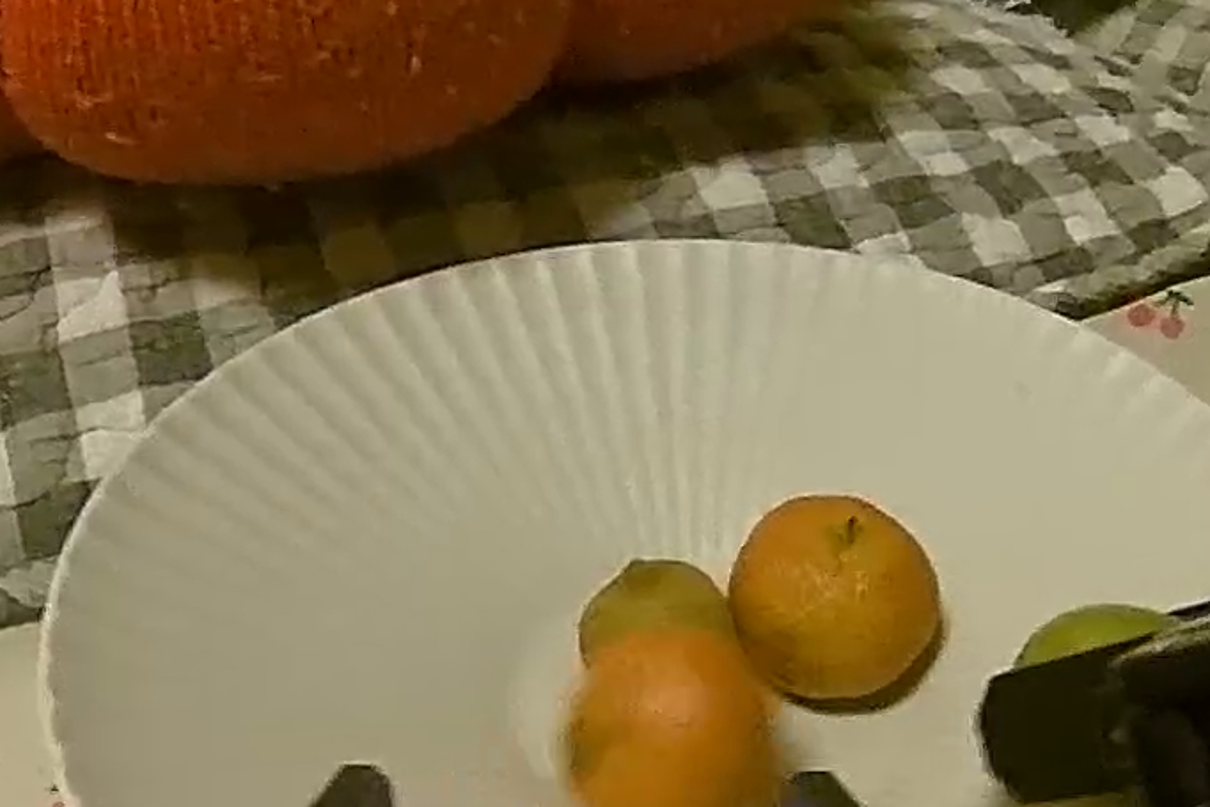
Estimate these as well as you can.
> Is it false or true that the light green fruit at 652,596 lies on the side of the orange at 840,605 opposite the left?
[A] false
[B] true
A
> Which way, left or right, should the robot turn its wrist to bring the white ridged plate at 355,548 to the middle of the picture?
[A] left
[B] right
A
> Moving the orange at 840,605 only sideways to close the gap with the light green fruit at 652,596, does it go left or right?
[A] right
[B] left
B
